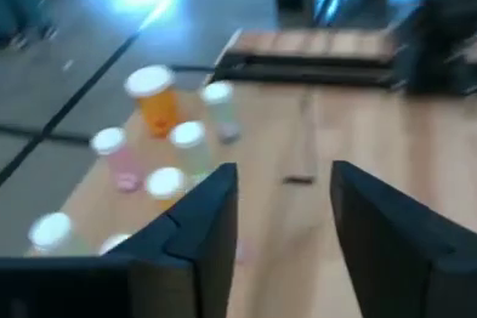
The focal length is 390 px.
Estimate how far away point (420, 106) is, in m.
0.624
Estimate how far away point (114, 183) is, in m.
0.379
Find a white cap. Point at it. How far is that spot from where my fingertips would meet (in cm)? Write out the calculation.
Where the fingertips would meet: at (284, 180), depth ≈ 11.0 cm
White cap: at (151, 79), depth ≈ 39.0 cm
Ahead = object depth − fingertip depth = 39.0 − 11.0 = 28.0 cm
Right of the fingertips ≈ -10.6 cm
Down from the fingertips ≈ -5.1 cm
Total distance = √(ahead² + right² + down²) = √(28.0² + (-10.6)² + (-5.1)²) = 30.4 cm
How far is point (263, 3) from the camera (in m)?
2.880
